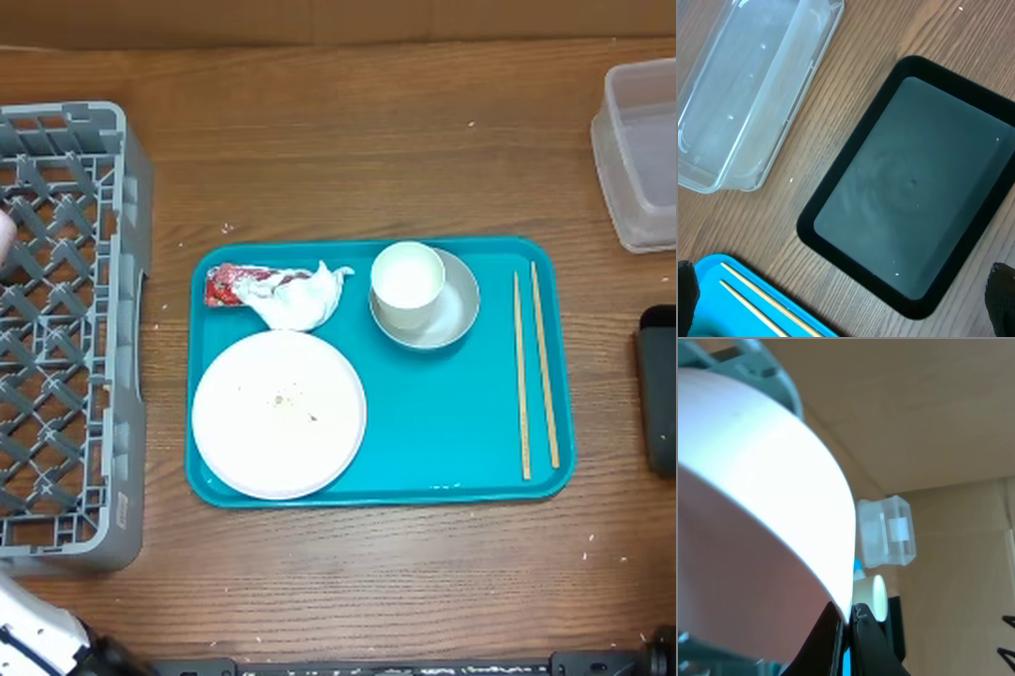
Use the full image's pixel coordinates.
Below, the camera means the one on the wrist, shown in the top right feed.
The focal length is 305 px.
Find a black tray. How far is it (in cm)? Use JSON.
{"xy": [919, 187], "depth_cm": 38.5}
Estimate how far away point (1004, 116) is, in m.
0.366
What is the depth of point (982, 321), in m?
0.351
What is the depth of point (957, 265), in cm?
36.1
